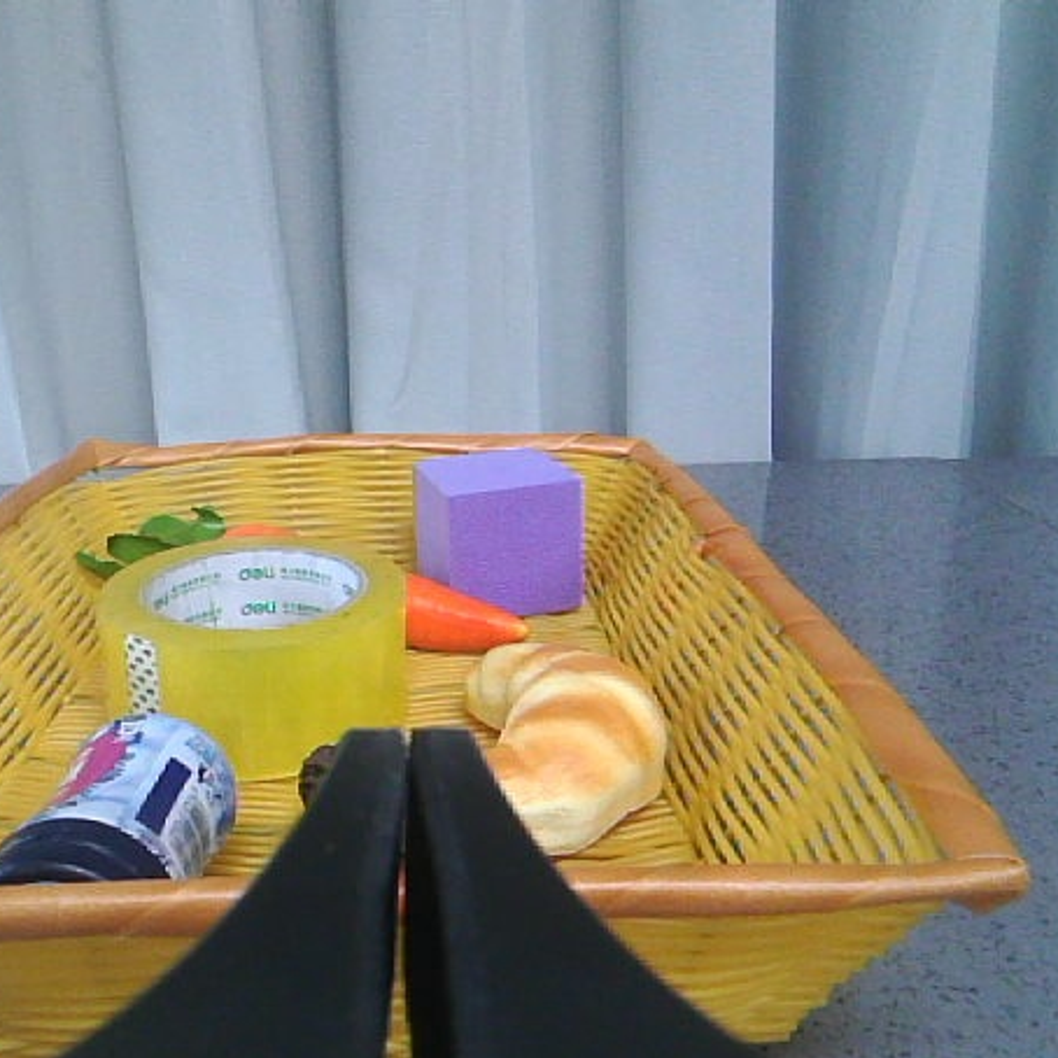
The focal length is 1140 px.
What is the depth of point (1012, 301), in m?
0.760
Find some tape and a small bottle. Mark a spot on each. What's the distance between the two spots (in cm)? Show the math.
Tape: pixel (269, 642), depth: about 36.5 cm
Small bottle: pixel (145, 802), depth: about 27.6 cm
Offset across the image: about 3.5 cm
Depth offset = 36.5 - 27.6 = 8.9 cm
Total distance = sqrt(offset across the image^2 + depth offset^2) = sqrt(3.5^2 + 8.9^2) = 9.6 cm
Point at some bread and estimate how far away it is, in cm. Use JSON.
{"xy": [576, 758], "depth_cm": 32.2}
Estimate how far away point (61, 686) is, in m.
0.436
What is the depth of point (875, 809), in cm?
25.5
